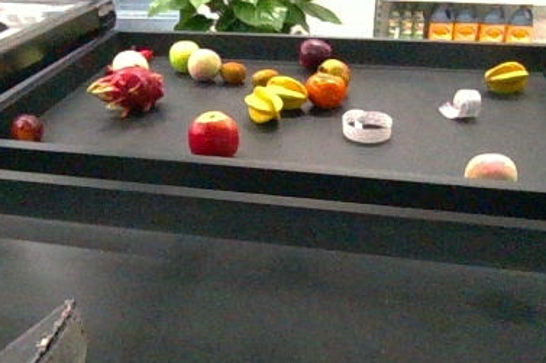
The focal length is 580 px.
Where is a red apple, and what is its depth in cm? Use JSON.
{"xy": [213, 129], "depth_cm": 105.6}
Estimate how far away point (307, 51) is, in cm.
149.6
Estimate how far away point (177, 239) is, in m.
0.859
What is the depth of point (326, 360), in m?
0.656
